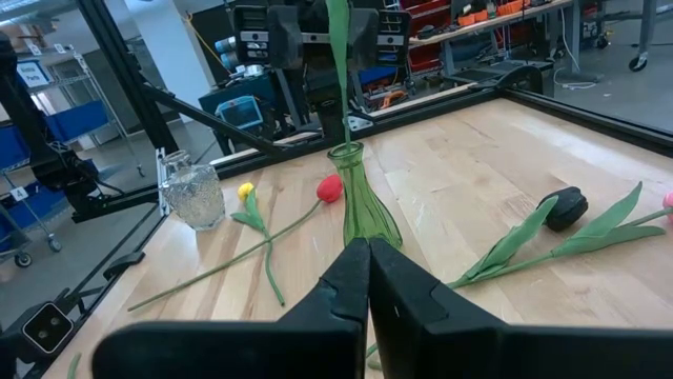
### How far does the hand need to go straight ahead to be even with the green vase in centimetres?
21.5 cm

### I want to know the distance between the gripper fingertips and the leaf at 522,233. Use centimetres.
24.7 cm

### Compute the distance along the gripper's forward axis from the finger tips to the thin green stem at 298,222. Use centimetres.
34.5 cm

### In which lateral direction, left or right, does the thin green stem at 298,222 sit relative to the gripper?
left

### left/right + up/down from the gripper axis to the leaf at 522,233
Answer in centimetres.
right: 15.3 cm; down: 8.6 cm

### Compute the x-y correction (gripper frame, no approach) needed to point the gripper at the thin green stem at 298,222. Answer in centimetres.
left: 7.0 cm; down: 15.8 cm

